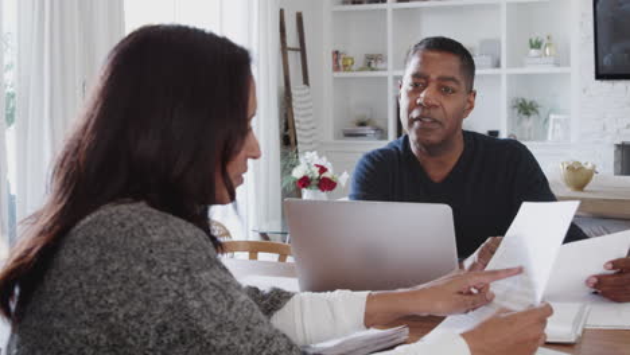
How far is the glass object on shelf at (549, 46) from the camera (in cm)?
560.2
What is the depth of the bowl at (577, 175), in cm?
321.7
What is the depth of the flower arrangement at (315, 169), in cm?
384.2
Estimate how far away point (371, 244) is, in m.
1.634
